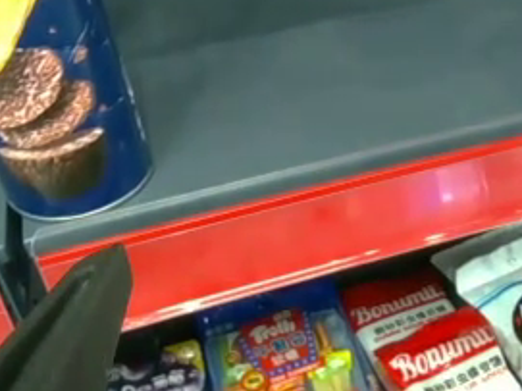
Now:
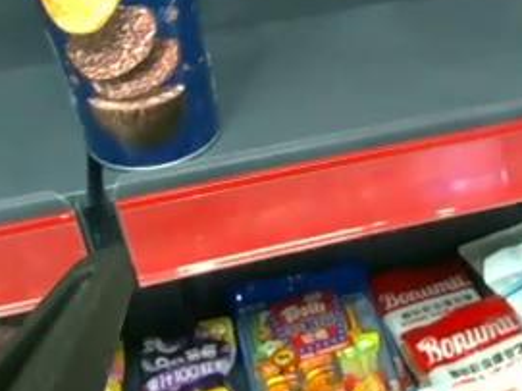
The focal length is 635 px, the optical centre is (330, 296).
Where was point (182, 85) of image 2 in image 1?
[99, 129]
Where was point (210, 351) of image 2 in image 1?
[178, 377]
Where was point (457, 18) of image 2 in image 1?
[407, 34]
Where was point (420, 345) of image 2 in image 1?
[394, 362]
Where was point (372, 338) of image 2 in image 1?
[344, 356]
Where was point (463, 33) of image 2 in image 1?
[413, 51]
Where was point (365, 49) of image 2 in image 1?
[309, 72]
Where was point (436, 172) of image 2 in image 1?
[384, 206]
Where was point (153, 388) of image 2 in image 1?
out of view
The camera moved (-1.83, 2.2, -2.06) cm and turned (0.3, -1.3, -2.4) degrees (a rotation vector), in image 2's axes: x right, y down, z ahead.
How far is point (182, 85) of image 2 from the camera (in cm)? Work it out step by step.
Match in image 1: (99, 129)
Lens distortion: small
Without the rotation = (99, 129) rotated by (-0.3, 1.3, 2.4) degrees = (123, 125)
Disparity in x = 123 − 182 = -59 px
Pixels from centre = 123 − 330 = -207 px
Depth = (focal length × move right − pixels from centre × move ahead) ÷ disparity = (635 × (-1.83) − (-207) × (-2.06)) ÷ (-59) = (-1162.05 − 426.42) ÷ (-59) = -1588.47 ÷ (-59) = 26.9 cm
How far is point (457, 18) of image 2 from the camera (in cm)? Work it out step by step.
Match in image 1: (407, 34)
Lens distortion: small
Without the rotation = (407, 34) rotated by (-0.3, 1.3, 2.4) degrees = (432, 41)
Disparity in x = 432 − 457 = -25 px
Pixels from centre = 432 − 330 = 102 px
Depth = (focal length × move right − pixels from centre × move ahead) ÷ disparity = (635 × (-1.83) − 102 × (-2.06)) ÷ (-25) = (-1162.05 − (-210.12)) ÷ (-25) = -951.93 ÷ (-25) = 38.1 cm
